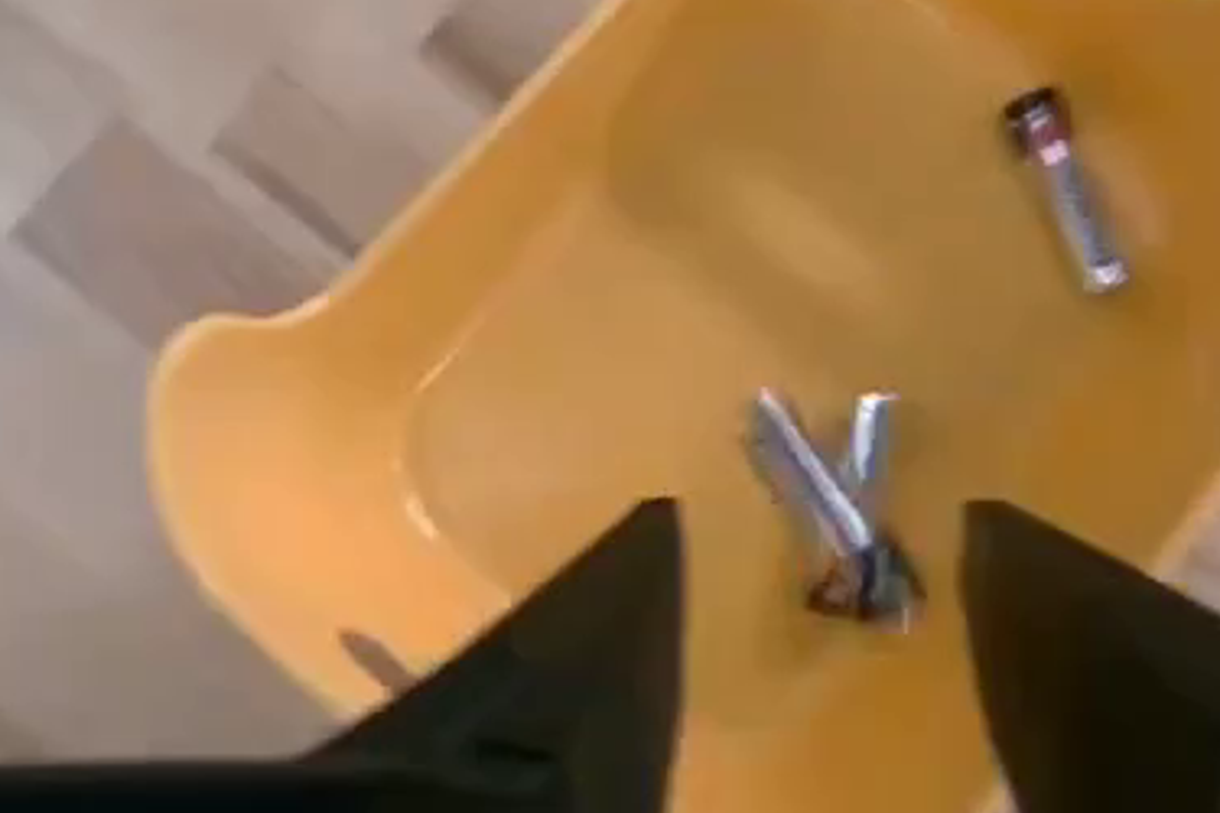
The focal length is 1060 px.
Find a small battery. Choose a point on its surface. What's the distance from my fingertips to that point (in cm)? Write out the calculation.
Where the fingertips would meet: pixel (841, 540), depth ~ 10.9 cm
Small battery: pixel (1032, 115), depth ~ 24.5 cm
Ahead = object depth - fingertip depth = 24.5 - 10.9 = 13.6 cm
Right of the fingertips ~ 5.7 cm
Down from the fingertips ~ -7.5 cm
Straight-line distance = sqrt(ahead**2 + right**2 + down**2) = sqrt(13.6**2 + 5.7**2 + (-7.5)**2) = 16.5 cm
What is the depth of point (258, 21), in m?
0.251
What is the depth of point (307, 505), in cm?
19.5
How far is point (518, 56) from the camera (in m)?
0.253
